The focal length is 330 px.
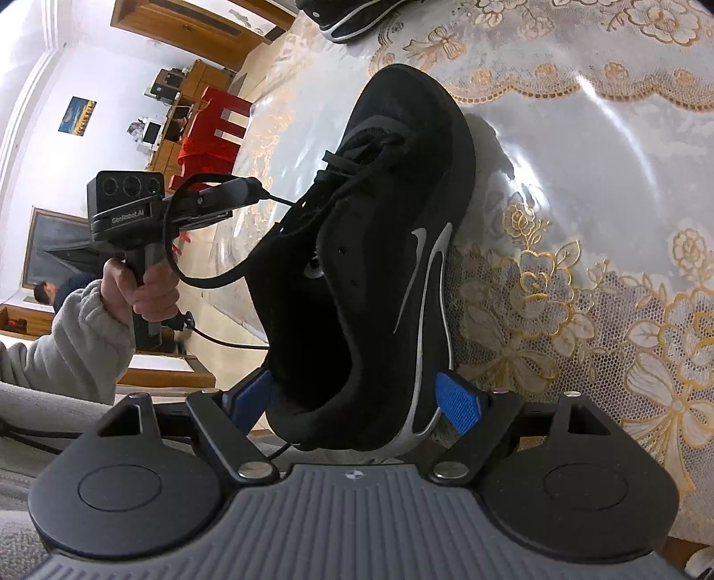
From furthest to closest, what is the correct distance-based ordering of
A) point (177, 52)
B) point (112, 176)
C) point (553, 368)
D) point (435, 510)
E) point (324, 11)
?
1. point (177, 52)
2. point (324, 11)
3. point (112, 176)
4. point (553, 368)
5. point (435, 510)

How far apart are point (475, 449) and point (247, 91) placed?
353.0 centimetres

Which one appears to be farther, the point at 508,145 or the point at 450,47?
the point at 450,47

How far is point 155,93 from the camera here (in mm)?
2795

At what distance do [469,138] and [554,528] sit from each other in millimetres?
243

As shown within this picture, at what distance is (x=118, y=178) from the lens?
0.851ft

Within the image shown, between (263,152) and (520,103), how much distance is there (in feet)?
1.403

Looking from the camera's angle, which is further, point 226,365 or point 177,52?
point 177,52

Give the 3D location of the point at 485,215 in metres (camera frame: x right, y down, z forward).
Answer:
(0.097, -0.056, 0.229)

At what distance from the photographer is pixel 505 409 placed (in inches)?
3.07

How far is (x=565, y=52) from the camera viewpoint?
7.14 inches

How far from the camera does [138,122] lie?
2.813m

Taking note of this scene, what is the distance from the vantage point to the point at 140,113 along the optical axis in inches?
111.73

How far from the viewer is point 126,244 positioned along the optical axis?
0.796 feet

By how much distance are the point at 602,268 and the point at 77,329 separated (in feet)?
1.625

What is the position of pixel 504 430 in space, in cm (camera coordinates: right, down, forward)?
(3.5, 3.3, 6.8)

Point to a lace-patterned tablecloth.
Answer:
[580, 290]

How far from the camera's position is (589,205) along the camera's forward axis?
0.569ft
